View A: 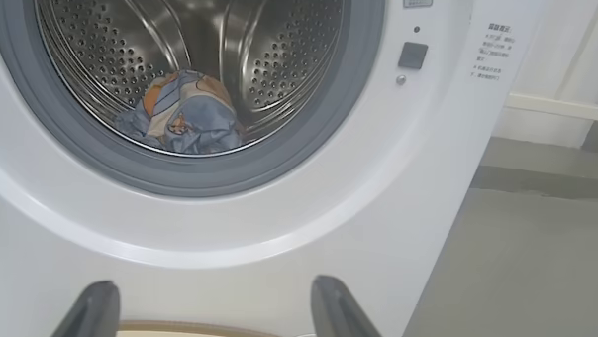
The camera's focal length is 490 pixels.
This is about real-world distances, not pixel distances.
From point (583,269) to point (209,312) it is 882 millimeters.
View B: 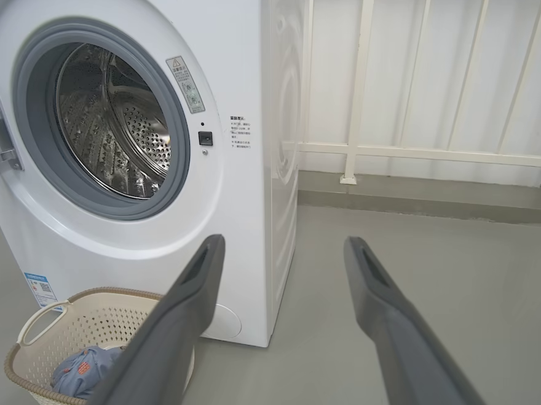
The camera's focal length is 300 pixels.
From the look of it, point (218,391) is 557 millimeters from the camera.
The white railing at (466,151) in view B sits 1153 millimeters from the camera.
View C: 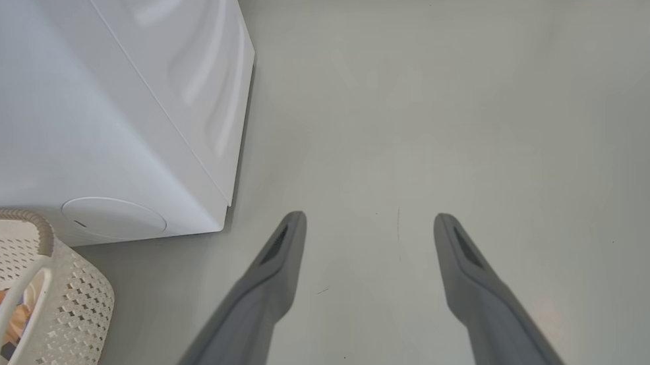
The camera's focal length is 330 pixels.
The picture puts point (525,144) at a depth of 451 millimeters.
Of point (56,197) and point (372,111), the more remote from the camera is point (372,111).
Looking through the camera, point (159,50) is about 319 millimeters away.
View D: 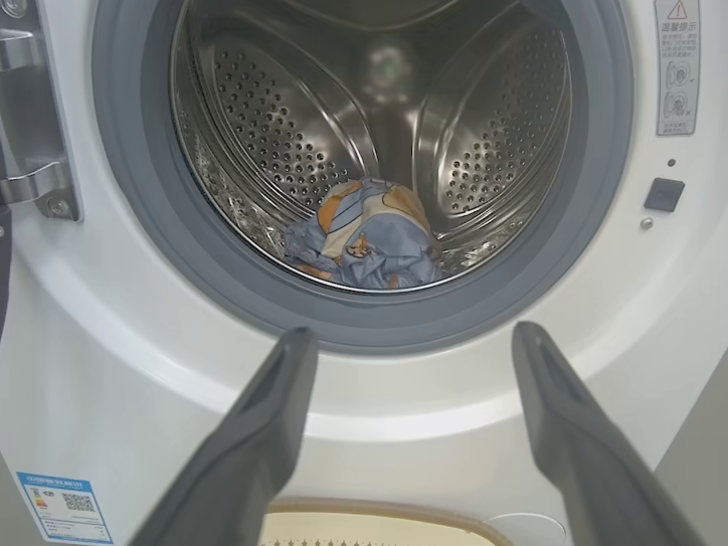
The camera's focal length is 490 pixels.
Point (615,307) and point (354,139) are 392 millimeters apart.
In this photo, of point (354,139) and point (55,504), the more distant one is point (354,139).
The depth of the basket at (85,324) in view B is 616 millimeters.
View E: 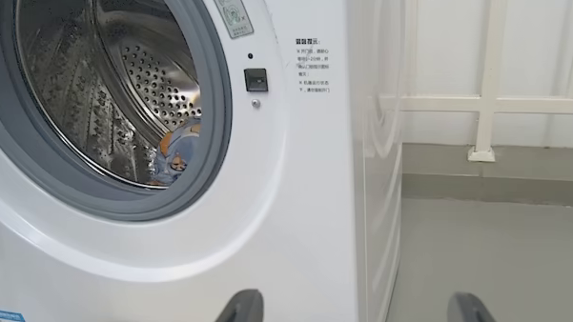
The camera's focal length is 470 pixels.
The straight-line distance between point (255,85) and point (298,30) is 75 millimeters.
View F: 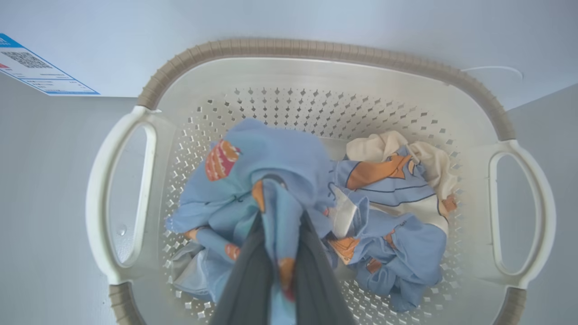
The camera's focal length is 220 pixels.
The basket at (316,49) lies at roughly 167 millimeters from the camera.
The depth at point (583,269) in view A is 1071 millimeters.
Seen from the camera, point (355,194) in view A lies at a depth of 498 millimeters.
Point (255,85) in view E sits 465 millimeters from the camera.
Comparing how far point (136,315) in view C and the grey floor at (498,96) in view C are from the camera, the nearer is point (136,315) in view C.
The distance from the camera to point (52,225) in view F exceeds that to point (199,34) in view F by 107 millimeters.
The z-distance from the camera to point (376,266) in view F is 196 millimeters.
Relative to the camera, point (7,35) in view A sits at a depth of 375 millimeters.
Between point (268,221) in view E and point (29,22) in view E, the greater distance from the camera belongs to point (29,22) in view E.
